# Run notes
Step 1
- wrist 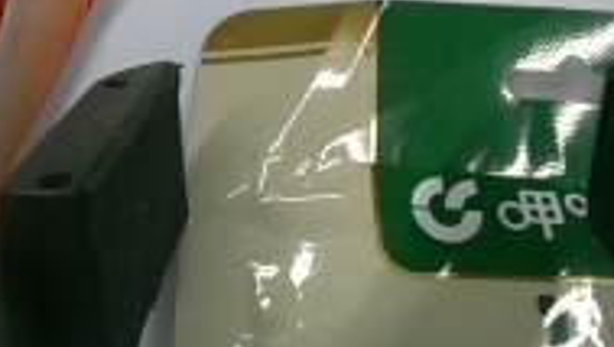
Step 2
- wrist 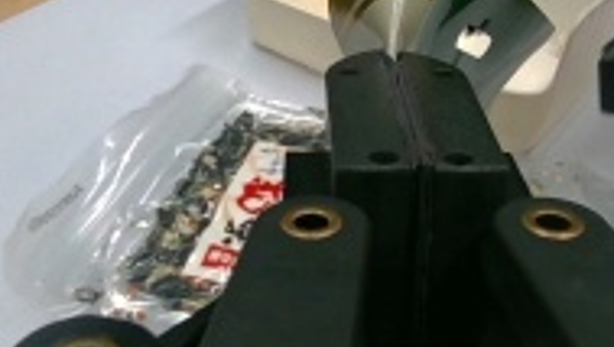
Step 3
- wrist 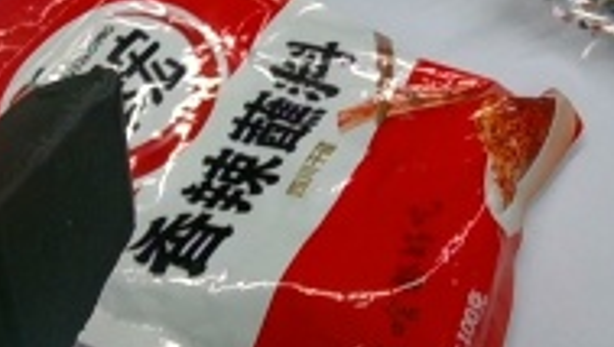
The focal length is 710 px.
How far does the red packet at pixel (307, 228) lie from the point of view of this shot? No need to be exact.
about 200 millimetres
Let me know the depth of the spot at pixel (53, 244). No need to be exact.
about 83 millimetres
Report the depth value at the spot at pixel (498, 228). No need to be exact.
about 195 millimetres
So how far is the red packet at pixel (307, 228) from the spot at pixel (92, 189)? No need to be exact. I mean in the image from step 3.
about 111 millimetres
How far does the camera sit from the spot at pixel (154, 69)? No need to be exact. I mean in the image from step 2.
about 470 millimetres
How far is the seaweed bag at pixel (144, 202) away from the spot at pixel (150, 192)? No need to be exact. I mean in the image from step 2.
about 7 millimetres
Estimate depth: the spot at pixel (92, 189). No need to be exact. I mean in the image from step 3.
about 93 millimetres
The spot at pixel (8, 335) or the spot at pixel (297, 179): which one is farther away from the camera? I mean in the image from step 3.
the spot at pixel (297, 179)
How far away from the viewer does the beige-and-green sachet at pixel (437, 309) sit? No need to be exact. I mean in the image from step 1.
about 103 millimetres
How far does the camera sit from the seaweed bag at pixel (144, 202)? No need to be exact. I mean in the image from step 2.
about 359 millimetres
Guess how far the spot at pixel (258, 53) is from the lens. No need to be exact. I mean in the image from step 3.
about 254 millimetres
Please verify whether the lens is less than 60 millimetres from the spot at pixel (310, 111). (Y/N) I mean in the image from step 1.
N
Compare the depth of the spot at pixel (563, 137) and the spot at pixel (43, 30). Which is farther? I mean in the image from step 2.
the spot at pixel (43, 30)
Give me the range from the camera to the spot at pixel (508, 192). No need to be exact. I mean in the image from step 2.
about 84 millimetres
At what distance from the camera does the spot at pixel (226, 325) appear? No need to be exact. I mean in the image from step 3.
about 185 millimetres
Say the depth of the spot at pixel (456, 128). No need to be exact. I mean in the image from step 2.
about 90 millimetres
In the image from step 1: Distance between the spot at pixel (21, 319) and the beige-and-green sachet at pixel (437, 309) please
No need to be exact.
about 58 millimetres
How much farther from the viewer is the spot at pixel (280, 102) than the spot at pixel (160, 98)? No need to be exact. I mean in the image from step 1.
about 26 millimetres
